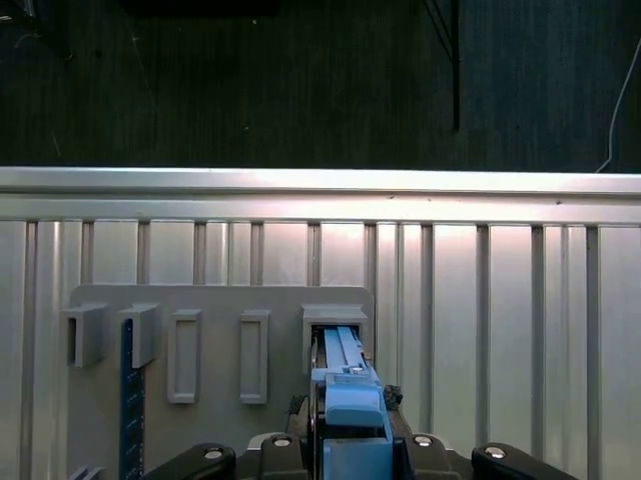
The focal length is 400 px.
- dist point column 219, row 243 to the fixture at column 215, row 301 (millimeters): 40
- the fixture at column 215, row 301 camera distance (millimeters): 266
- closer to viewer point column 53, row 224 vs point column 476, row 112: point column 53, row 224
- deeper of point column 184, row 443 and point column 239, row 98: point column 239, row 98
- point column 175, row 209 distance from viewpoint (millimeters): 276
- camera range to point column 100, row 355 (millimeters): 260
